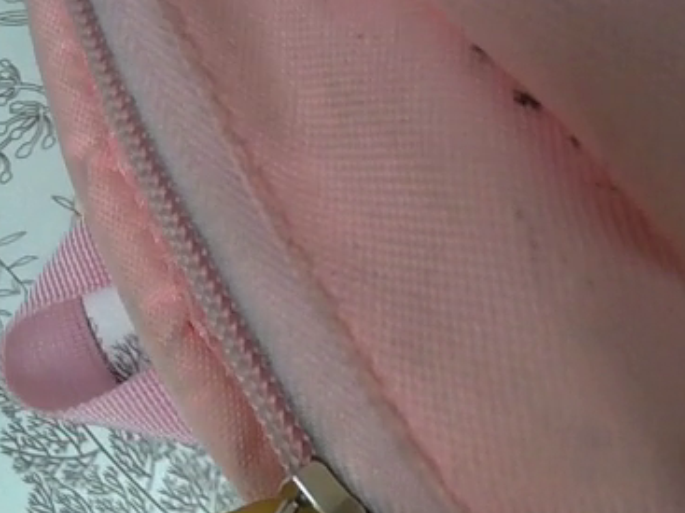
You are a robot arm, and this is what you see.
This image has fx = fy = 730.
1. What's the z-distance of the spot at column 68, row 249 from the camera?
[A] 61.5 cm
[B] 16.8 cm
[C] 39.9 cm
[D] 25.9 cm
B
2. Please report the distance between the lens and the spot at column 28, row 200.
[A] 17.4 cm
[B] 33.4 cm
A
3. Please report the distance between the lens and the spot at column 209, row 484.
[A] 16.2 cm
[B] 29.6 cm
A
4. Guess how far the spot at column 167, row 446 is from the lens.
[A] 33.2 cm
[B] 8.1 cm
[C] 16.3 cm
C
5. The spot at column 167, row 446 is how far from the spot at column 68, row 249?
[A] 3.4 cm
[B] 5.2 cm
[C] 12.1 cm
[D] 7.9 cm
B
